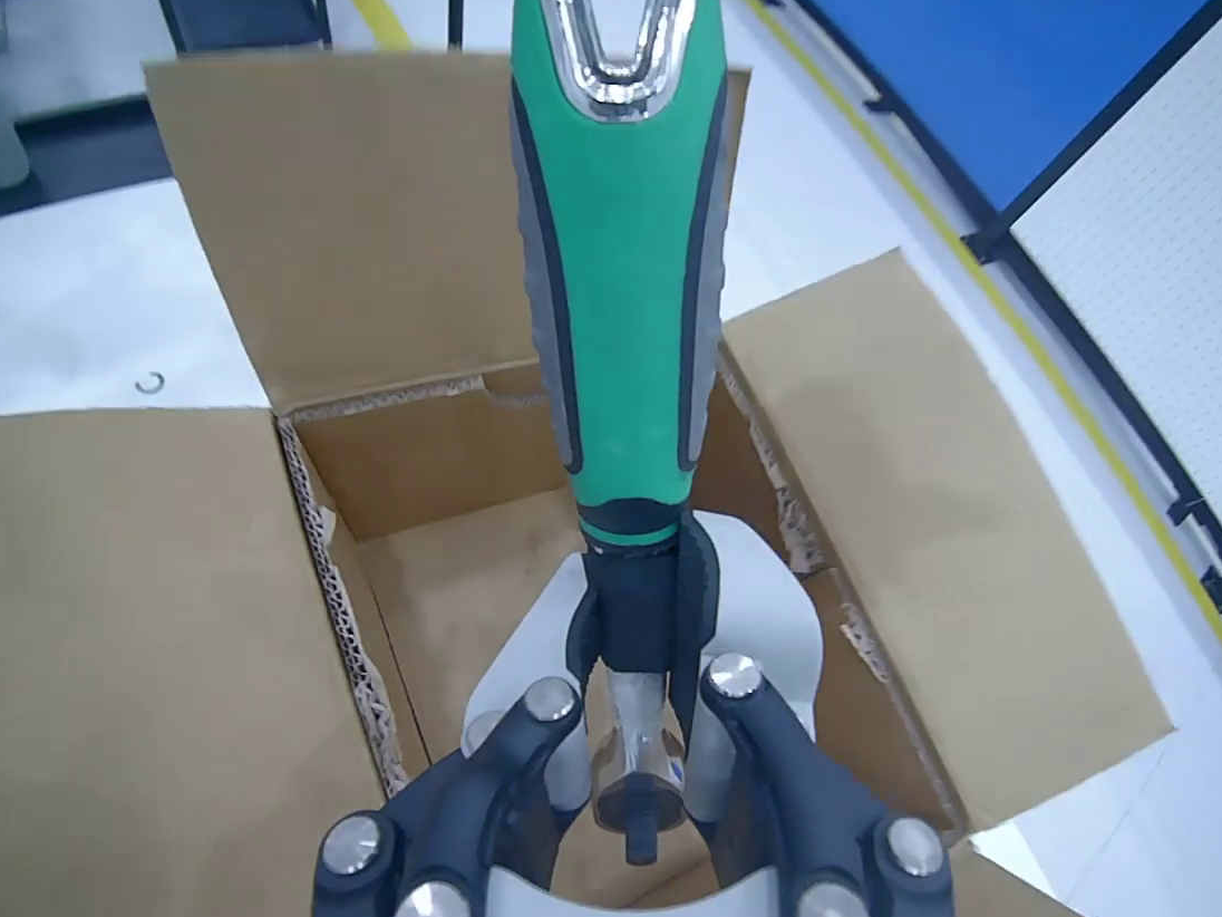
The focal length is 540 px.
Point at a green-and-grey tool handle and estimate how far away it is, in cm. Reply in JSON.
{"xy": [622, 150], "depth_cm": 6.4}
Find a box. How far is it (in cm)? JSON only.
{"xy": [225, 628], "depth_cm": 18.7}
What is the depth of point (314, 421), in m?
0.24
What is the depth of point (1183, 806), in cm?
137.1
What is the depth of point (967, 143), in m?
1.82
